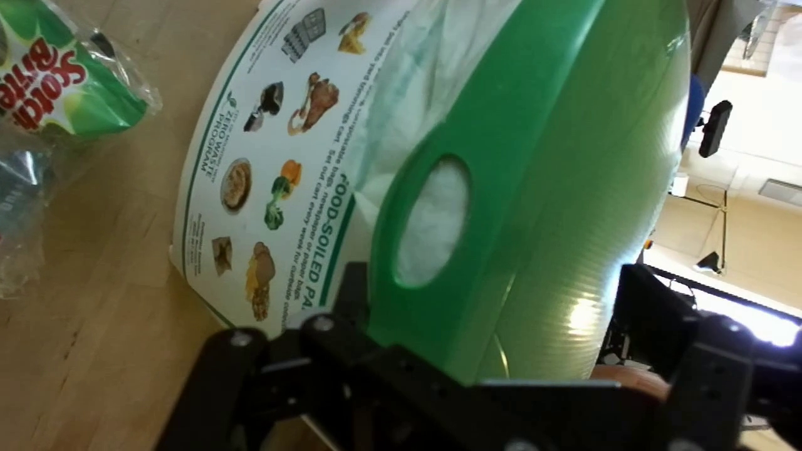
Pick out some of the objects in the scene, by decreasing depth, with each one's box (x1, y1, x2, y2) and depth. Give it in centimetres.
white printed food-waste box: [170, 0, 414, 337]; 21.6 cm
clear plastic wrapper: [0, 0, 161, 298]; 20.4 cm
green sponge package: [0, 0, 159, 138]; 20.3 cm

